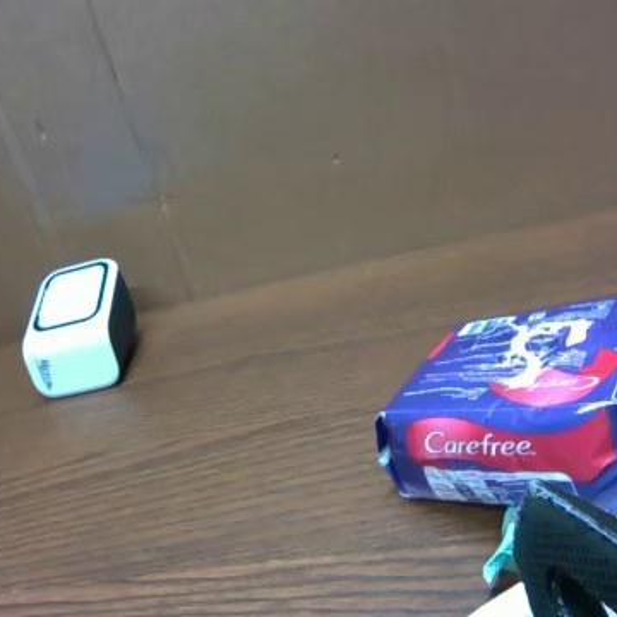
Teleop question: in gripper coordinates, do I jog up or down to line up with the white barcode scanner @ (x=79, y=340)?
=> down
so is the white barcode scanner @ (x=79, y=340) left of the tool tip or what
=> yep
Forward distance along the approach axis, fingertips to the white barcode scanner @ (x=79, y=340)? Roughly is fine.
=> 384 mm
